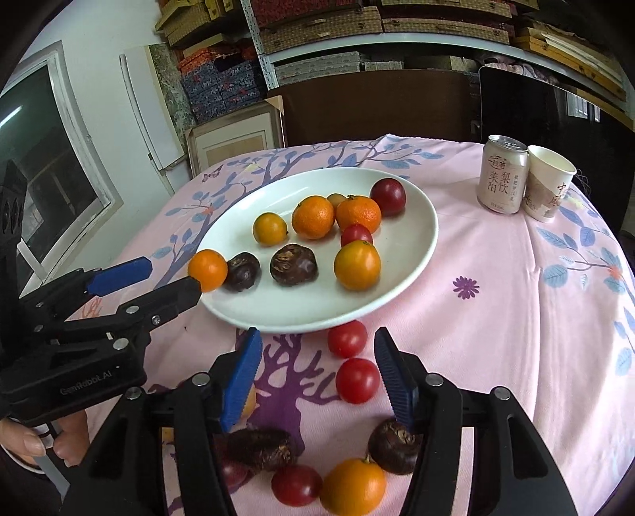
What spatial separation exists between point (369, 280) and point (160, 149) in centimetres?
145.7

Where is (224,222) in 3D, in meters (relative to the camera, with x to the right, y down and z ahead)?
(-0.122, -0.061, 0.293)

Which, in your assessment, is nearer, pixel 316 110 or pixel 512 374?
pixel 512 374

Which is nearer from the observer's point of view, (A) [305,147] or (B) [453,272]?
(B) [453,272]

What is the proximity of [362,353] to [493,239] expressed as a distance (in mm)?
190

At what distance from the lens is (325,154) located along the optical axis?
0.42 m

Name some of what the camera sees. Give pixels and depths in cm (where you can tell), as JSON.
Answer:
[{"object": "paper cup", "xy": [550, 183]}, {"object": "can", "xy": [504, 175], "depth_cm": 20.4}, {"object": "dark red tomato", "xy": [296, 484]}]

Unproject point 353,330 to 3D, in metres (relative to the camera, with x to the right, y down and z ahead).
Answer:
(0.024, 0.041, 0.163)

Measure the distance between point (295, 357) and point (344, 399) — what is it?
54 millimetres

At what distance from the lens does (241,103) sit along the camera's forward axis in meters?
1.05

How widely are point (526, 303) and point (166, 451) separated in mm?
339

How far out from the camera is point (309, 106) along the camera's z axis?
2.997 ft

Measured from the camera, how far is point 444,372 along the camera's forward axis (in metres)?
0.15

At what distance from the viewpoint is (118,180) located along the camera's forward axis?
0.88 meters

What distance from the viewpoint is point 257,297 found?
0.22m

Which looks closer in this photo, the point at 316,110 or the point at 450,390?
the point at 450,390

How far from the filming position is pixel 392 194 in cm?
23.6

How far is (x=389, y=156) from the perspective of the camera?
0.38 meters
